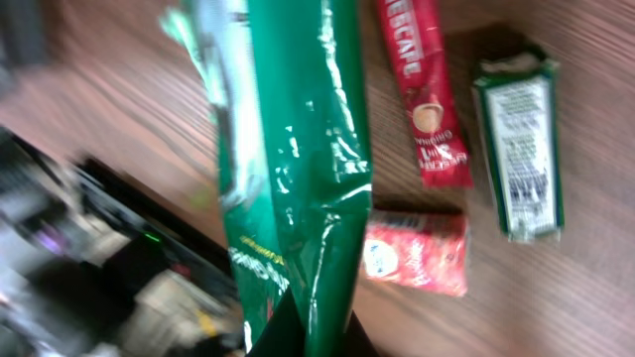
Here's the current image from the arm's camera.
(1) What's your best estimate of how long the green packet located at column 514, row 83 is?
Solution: 10 cm
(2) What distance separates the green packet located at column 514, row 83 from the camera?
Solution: 14 cm
